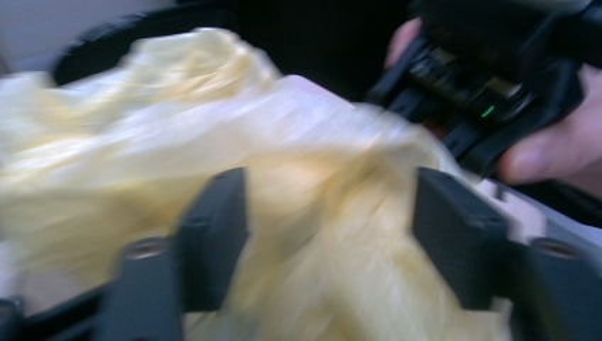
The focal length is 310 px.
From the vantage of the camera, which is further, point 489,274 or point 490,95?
point 490,95

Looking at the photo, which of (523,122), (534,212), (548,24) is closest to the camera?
(548,24)

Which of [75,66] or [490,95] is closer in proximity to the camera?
[490,95]

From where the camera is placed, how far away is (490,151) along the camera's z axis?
13.1 centimetres

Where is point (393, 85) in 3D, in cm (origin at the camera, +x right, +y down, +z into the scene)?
(4.7, -4.3, 15.6)

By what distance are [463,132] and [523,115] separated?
23mm

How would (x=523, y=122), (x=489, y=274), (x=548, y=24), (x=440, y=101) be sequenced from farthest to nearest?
(x=440, y=101) → (x=523, y=122) → (x=548, y=24) → (x=489, y=274)

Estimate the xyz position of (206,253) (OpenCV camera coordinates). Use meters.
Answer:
(-0.023, 0.020, 0.074)

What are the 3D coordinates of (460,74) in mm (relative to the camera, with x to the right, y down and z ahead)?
(73, -44, 140)

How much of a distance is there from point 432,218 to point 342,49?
2.244ft

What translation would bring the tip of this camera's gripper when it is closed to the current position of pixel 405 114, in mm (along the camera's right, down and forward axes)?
(43, -36, 41)

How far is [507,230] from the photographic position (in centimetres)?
7.1

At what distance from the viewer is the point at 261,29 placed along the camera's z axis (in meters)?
0.780

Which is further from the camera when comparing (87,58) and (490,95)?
(87,58)

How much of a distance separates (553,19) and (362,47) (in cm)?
62.5

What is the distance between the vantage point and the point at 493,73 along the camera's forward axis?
0.429 feet

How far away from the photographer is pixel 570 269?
6.1cm

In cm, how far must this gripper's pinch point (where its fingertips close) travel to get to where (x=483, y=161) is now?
7.3

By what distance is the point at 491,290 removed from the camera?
7.5 centimetres

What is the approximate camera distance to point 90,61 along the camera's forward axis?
1.973ft

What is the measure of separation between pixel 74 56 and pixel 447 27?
2.263ft

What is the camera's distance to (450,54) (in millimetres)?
142

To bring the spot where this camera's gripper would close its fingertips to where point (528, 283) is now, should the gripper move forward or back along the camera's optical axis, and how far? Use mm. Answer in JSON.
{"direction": "back", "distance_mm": 50}

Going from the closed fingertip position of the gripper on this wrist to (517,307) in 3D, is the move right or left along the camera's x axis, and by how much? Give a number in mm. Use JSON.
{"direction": "right", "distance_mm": 38}

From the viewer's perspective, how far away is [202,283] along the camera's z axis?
0.246 ft

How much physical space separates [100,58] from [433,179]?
2.352 feet
